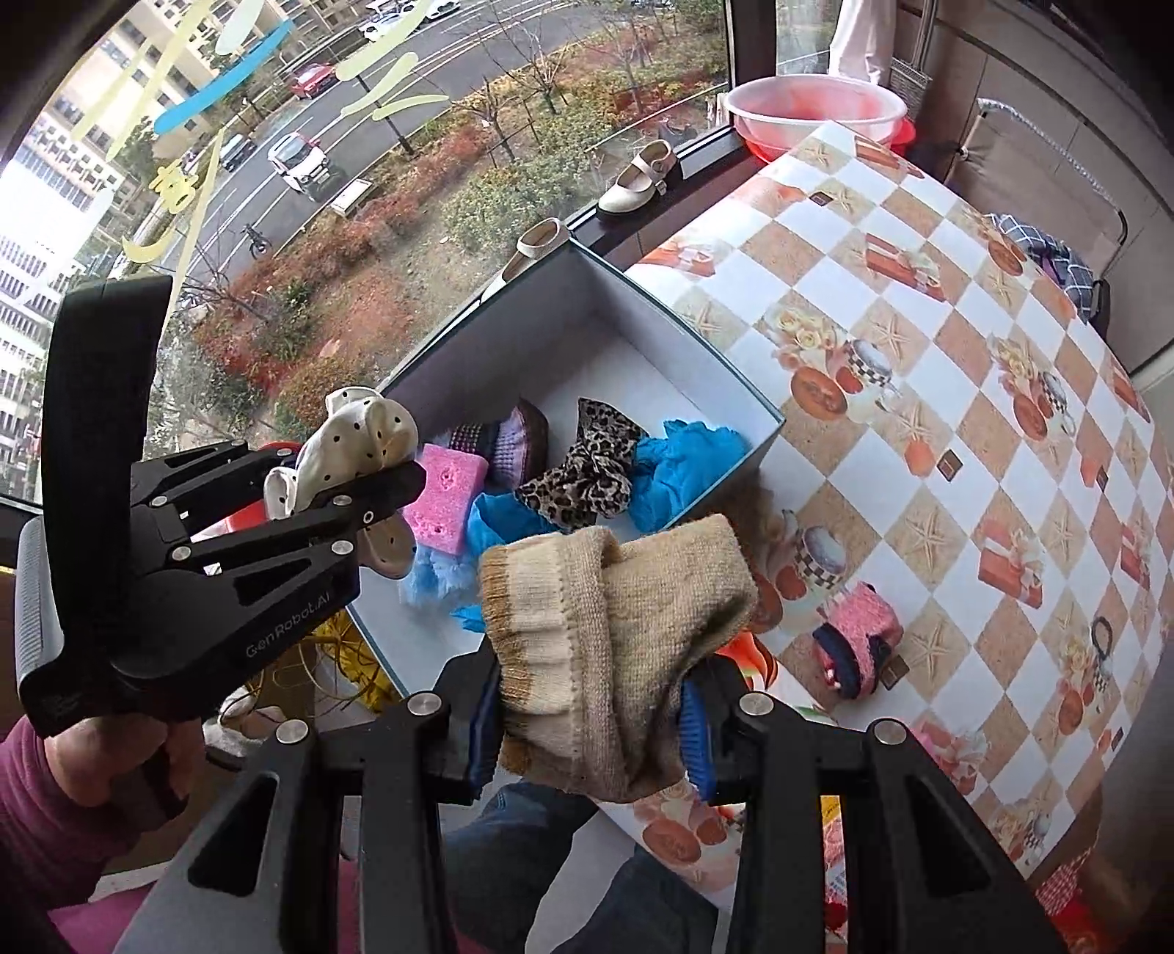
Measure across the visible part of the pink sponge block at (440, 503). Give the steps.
Real size ~ 7.0 cm
Opposite edges: (429, 547), (455, 451)
Size in pixels = sqrt((455 - 429)**2 + (547 - 451)**2) = 99 px
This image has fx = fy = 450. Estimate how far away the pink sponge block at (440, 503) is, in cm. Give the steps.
Depth = focal length * real size / size in pixels = 450 * 7.0 / 99 = 31.8 cm
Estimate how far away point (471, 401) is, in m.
0.374
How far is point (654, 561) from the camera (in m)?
0.099
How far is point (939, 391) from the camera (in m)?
0.307
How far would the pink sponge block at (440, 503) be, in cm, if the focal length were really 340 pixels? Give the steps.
Depth = focal length * real size / size in pixels = 340 * 7.0 / 99 = 24.0 cm
